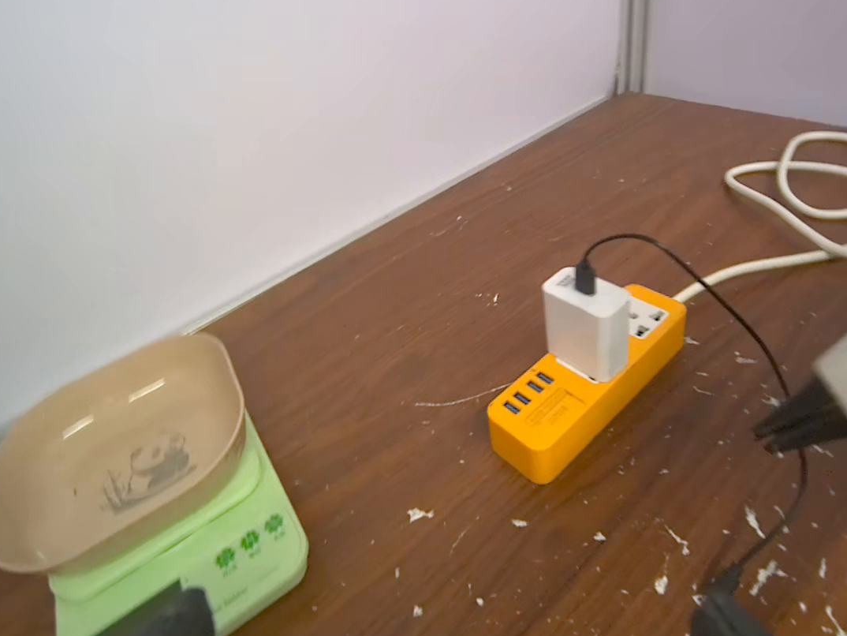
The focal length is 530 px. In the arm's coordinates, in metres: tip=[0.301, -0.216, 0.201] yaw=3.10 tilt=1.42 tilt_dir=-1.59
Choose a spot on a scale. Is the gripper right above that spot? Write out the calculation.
Scale: pixel (236, 548)
Where the gripper would land: below the picture
Offset right in the picture ≈ -0.144 m
Offset up in the picture ≈ 0.121 m
Picture right, in the arm's axes = (cos(yaw), sin(yaw)) = (cos(3.10), sin(3.10)) = (-0.999, 0.042)
Picture up, in the arm's axes = (-sin(yaw), cos(yaw)) = (-0.042, -0.999)
Move = offset right * picture right + offset up * picture up = -0.144 * (-0.999, 0.042) + 0.121 * (-0.042, -0.999) = (0.139, -0.127) m
Goal = tip + move = (0.301, -0.216) + (0.139, -0.127) = (0.440, -0.343) m
Length of the move = sqrt(0.139^2 + (-0.127)^2) = 0.188 m
Lined up (within 0.02 m)? 0.188 >= 0.02, so no
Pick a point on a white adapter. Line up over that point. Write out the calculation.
White adapter: pixel (583, 318)
Where the gripper would land: below the picture
Offset right in the picture ≈ 0.067 m
Offset up in the picture ≈ 0.205 m
Picture right, in the arm's axes = (cos(yaw), sin(yaw)) = (cos(3.10), sin(3.10)) = (-0.999, 0.042)
Picture up, in the arm's axes = (-sin(yaw), cos(yaw)) = (-0.042, -0.999)
Move = offset right * picture right + offset up * picture up = 0.067 * (-0.999, 0.042) + 0.205 * (-0.042, -0.999) = (-0.076, -0.202) m
Goal = tip + move = (0.301, -0.216) + (-0.076, -0.202) = (0.225, -0.418) m
Length of the move = sqrt((-0.076)^2 + (-0.202)^2) = 0.216 m
Lined up to begin with (within 0.02 m)? 0.216 >= 0.02, so no
